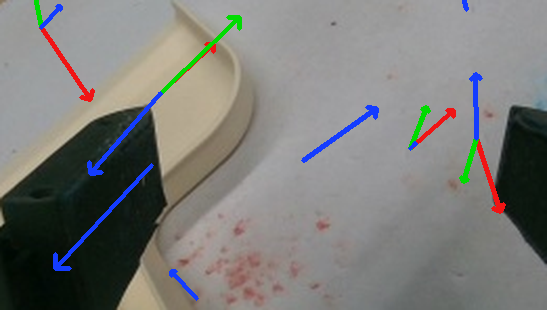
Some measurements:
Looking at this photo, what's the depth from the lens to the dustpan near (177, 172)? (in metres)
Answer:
0.175
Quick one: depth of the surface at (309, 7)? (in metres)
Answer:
0.218
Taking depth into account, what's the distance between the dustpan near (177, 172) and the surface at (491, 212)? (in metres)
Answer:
0.111
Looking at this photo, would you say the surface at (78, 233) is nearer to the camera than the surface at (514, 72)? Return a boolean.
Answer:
true
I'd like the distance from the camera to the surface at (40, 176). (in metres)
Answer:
0.078
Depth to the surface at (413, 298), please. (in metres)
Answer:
0.132
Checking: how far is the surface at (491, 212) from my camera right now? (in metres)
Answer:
0.136
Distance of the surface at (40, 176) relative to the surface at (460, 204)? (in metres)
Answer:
0.117
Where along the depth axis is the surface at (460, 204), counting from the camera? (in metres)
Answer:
0.141
